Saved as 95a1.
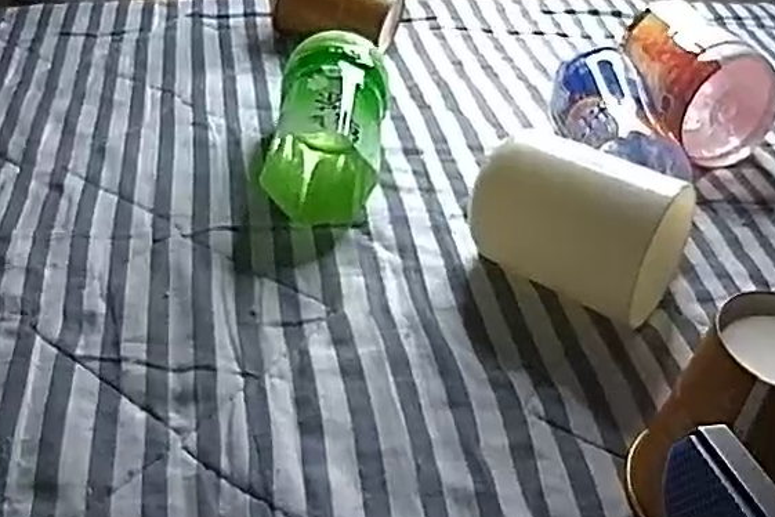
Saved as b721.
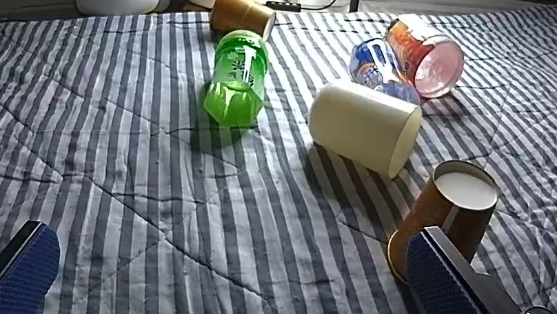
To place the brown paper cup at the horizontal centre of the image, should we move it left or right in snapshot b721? left
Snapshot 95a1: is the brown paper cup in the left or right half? right
